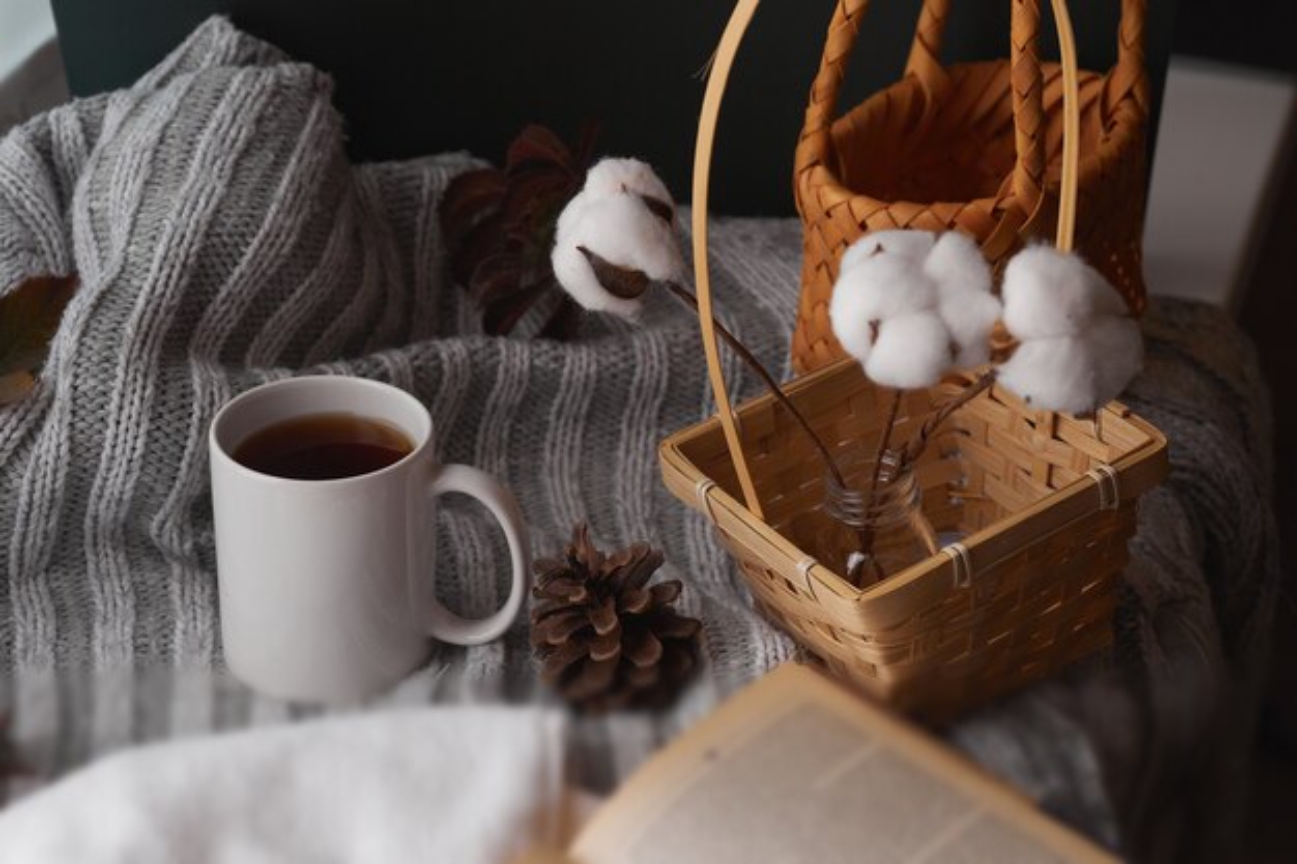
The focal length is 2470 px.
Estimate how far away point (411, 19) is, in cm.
116.1
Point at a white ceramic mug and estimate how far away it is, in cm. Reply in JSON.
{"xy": [340, 550], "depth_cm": 87.7}
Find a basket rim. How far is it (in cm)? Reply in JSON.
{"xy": [978, 541], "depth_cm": 85.4}
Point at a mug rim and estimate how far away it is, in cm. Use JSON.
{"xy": [313, 382], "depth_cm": 92.2}
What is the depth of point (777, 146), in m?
1.213
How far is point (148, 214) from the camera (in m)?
1.021
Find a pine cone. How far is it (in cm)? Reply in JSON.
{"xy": [612, 626], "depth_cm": 89.1}
